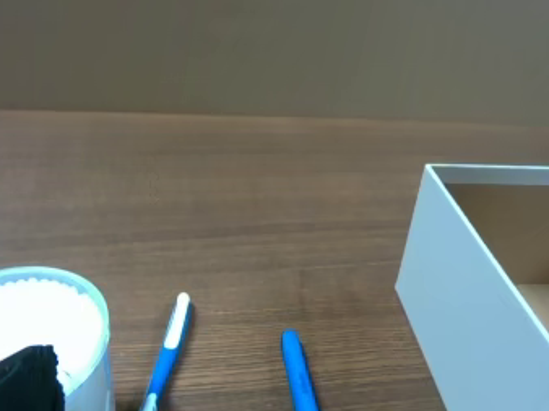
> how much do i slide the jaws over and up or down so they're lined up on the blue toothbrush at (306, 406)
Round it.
left 0 cm; down 15 cm
